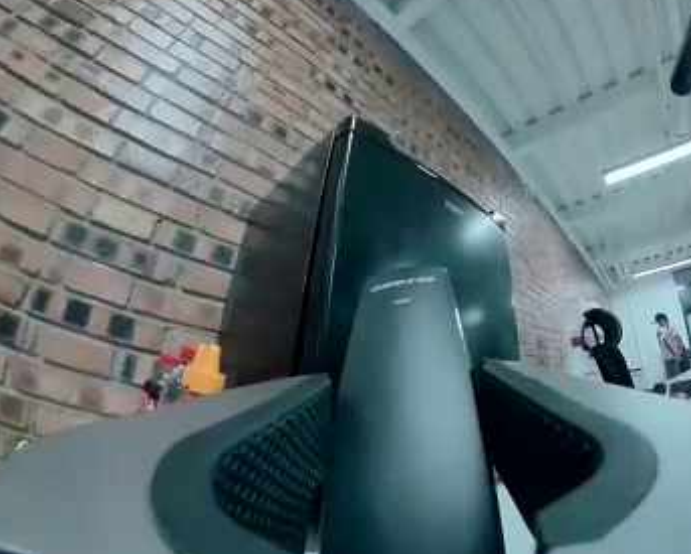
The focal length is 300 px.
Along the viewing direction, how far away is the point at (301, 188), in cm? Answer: 44 cm.
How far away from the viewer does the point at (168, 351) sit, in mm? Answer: 538 mm.
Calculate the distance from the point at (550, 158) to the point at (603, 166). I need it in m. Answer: 0.63 m.
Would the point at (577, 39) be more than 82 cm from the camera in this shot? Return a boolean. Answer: True
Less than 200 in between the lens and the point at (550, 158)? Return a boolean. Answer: True
